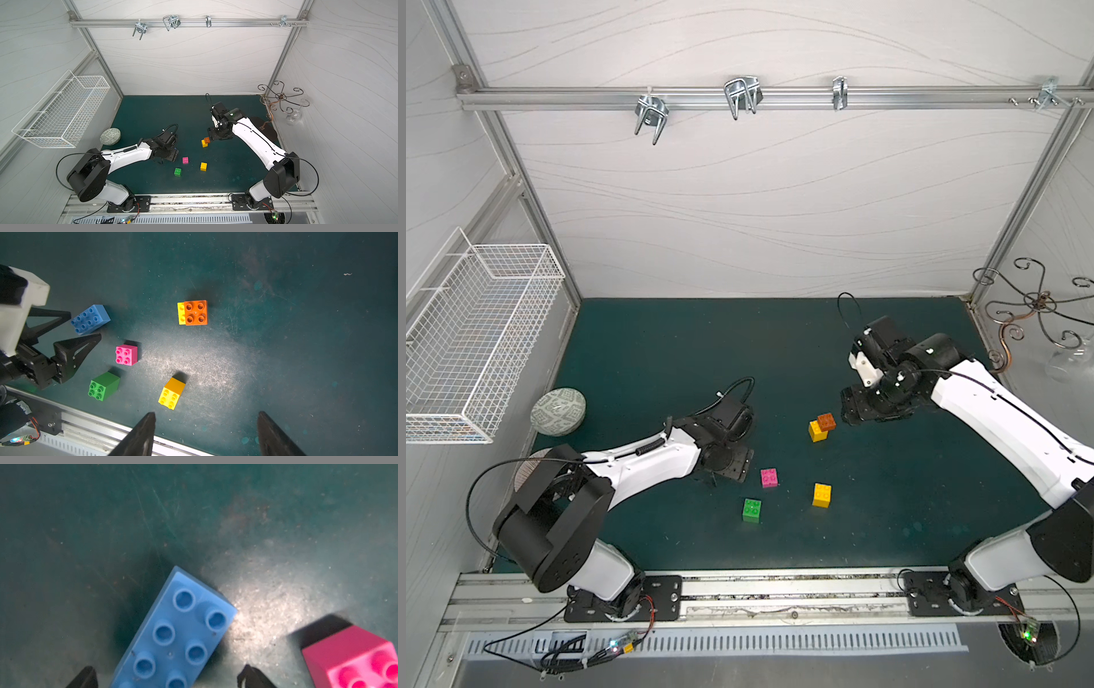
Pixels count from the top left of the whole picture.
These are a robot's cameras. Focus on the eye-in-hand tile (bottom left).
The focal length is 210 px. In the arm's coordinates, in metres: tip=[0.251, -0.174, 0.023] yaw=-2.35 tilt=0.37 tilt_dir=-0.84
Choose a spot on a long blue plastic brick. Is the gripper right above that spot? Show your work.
Long blue plastic brick: at (171, 647)
Where the gripper would land: (170, 681)
Gap right in the picture ≈ 0.001 m
Gap up in the picture ≈ 0.019 m
Picture right, in the arm's axes = (cos(yaw), sin(yaw)) = (cos(-2.35), sin(-2.35)) = (-0.703, -0.711)
Picture up, in the arm's axes = (-sin(yaw), cos(yaw)) = (0.711, -0.703)
Move = gap right × picture right + gap up × picture up = 0.001 × (-0.703, -0.711) + 0.019 × (0.711, -0.703) = (0.013, -0.014) m
Goal = tip + move = (0.251, -0.174) + (0.013, -0.014) = (0.264, -0.188) m
Distance to move = √(0.013² + (-0.014)²) = 0.019 m
Lined up (within 0.02 m)? 0.019 < 0.02, so yes
